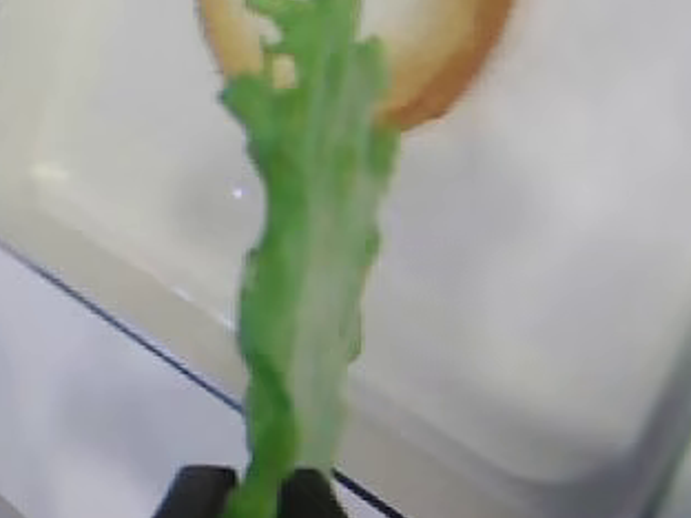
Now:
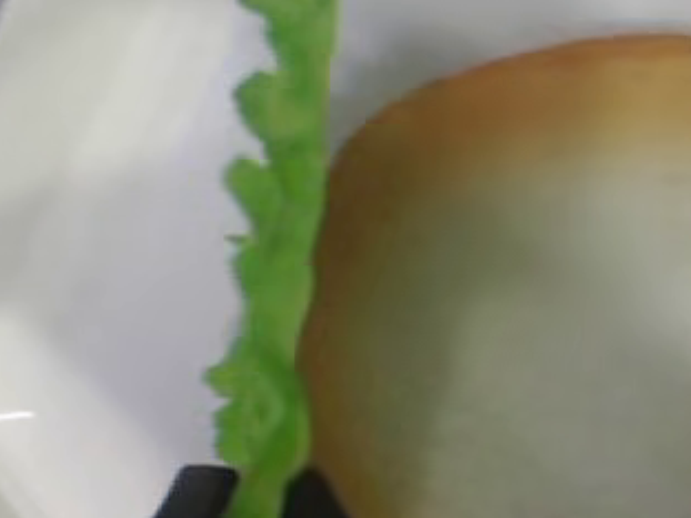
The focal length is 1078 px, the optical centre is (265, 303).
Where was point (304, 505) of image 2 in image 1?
on the gripper
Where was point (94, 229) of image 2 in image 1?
[91, 24]
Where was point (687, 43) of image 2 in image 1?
out of view
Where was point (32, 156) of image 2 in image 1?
out of view
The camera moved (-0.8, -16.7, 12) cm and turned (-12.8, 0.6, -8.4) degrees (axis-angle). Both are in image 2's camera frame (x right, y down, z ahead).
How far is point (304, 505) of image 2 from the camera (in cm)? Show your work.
In image 1: it moves with the camera, so can't triangulate
Estimated depth ≈ 10.6 cm
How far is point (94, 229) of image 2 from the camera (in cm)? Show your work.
In image 1: (91, 24)
Lens distortion: small
With the camera's turn undone = (91, 24) rotated by (12.8, -0.6, 8.4) degrees = (128, -280)
Shift in y = -280 - 229 = -509 px
Pixels from centre = -280 - 303 = -583 px
Depth = (focal length · move down - pixels from centre · move ahead) / shift = (1078 · (-16.7) - (-583) · 12) / (-509) = (-18002.6 - (-6996)) / (-509) = -11006.6 / (-509) = 21.6 cm
